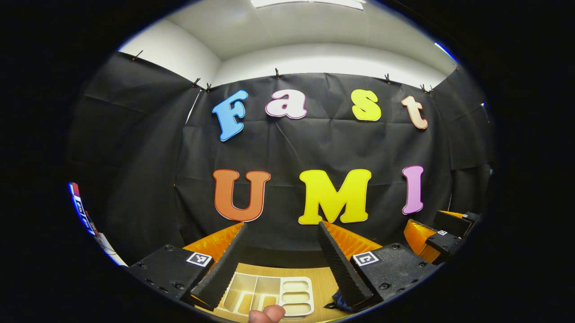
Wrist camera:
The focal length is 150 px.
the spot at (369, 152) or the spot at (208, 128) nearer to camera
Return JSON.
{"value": "spot at (369, 152)"}
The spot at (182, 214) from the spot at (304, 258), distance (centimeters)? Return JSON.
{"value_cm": 69.2}
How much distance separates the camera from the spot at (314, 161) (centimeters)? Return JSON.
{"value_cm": 60.7}
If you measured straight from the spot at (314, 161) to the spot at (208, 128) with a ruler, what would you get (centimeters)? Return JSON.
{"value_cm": 59.5}
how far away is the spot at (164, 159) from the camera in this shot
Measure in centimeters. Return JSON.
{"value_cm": 54.9}
